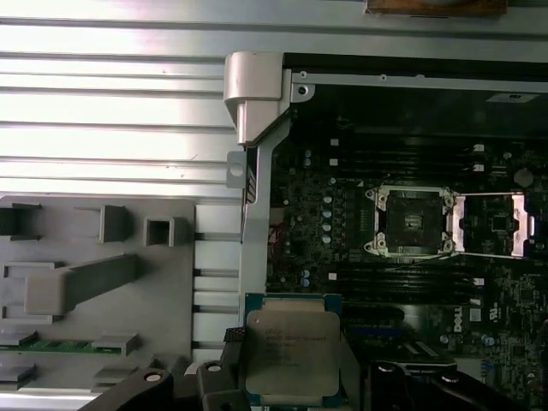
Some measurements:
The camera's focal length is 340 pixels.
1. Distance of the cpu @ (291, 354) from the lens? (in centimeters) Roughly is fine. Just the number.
15
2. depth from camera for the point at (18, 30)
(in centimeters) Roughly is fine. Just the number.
39
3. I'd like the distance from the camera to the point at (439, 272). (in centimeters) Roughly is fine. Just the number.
35
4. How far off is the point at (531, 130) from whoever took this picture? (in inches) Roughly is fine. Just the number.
13
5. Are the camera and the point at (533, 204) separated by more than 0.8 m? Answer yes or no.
No.
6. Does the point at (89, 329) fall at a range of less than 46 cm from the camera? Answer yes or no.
Yes.
